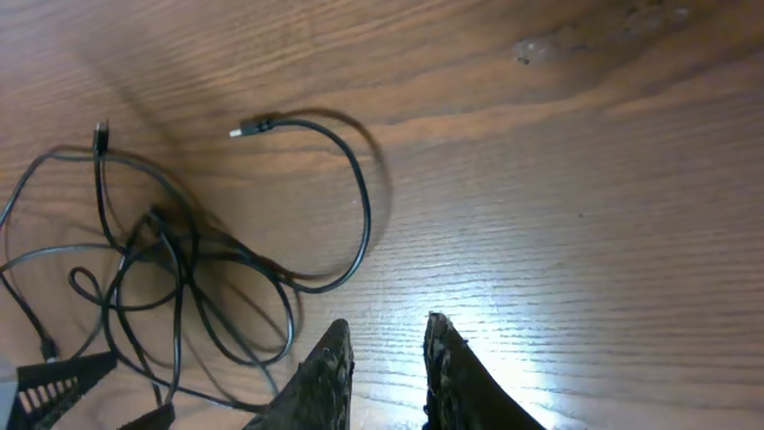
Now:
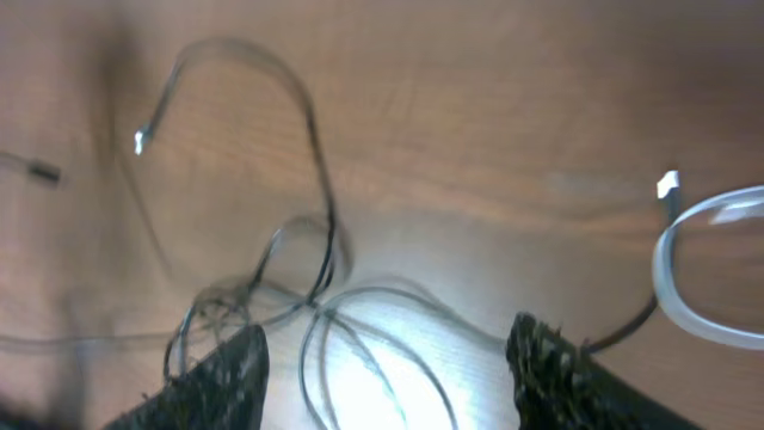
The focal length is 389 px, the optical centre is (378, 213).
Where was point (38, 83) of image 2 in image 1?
out of view
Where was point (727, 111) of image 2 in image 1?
out of view
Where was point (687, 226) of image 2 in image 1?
out of view
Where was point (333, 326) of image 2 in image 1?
hidden
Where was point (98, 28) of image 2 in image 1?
out of view
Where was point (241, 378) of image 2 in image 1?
on the gripper
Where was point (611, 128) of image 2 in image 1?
out of view
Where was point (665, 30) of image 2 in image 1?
out of view
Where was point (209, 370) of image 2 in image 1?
on the gripper
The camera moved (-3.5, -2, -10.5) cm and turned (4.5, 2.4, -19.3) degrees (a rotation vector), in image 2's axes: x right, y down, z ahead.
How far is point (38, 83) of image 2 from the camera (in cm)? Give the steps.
Same point in image 1: out of view, so can't triangulate
Depth by eye ≈ 57.4 cm
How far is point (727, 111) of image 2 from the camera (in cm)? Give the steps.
Same point in image 1: out of view, so can't triangulate
Depth by eye ≈ 29.2 cm
